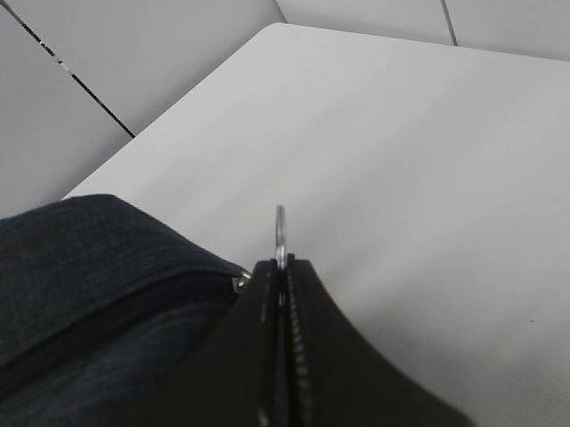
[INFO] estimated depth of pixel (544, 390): 8.3 in
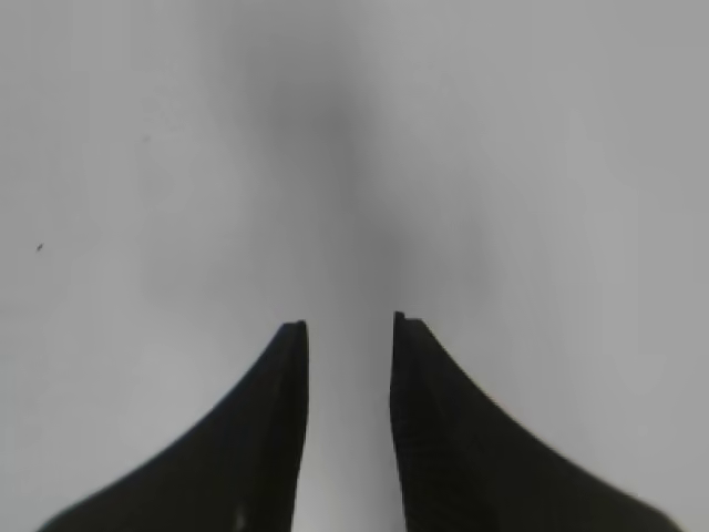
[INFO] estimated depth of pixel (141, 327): 9.2 in
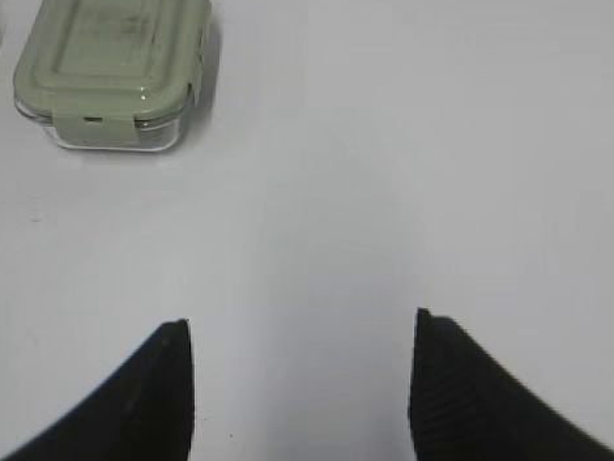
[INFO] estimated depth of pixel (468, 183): 16.5 in
